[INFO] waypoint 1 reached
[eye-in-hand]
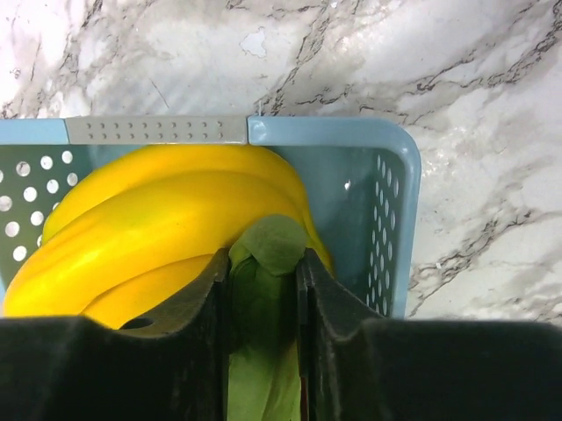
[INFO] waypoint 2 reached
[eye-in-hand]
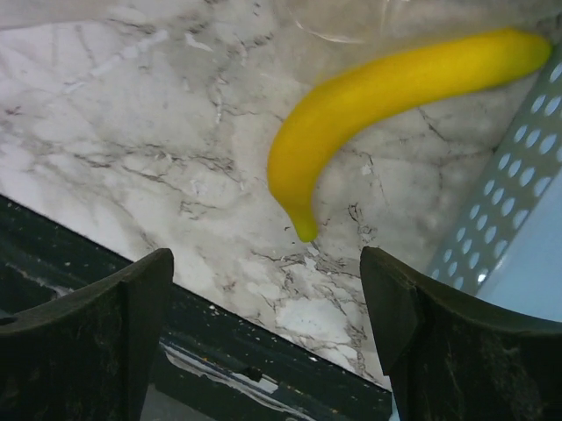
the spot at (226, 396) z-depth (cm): 31.5
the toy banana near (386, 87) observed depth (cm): 16.5
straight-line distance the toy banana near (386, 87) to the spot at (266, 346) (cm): 21.8
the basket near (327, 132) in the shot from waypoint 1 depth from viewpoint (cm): 12.7
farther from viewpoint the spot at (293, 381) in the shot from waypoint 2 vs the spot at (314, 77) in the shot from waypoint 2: spot at (293, 381) in the shot from waypoint 2
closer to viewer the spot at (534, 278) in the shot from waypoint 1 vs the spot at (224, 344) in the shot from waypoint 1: spot at (224, 344) in the shot from waypoint 1
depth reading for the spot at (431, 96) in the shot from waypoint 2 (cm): 16.6
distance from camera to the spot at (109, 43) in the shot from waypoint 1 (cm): 21.2
